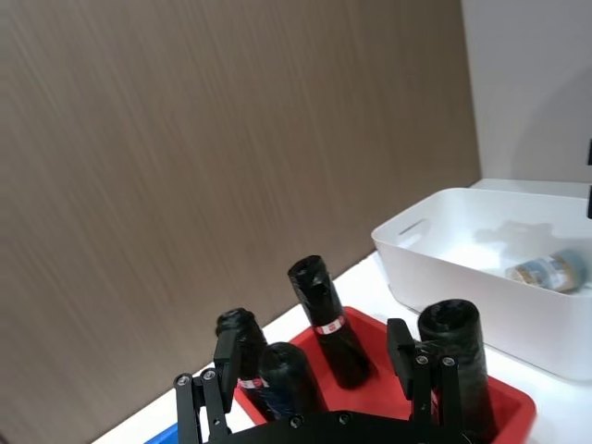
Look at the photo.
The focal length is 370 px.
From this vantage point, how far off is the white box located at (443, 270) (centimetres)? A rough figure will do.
43 centimetres
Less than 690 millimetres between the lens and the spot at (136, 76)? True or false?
True
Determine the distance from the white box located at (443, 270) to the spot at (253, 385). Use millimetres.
251 millimetres
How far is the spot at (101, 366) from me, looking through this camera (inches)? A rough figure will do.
19 inches
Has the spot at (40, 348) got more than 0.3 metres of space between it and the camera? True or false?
True
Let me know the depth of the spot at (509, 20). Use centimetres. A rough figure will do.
72 centimetres
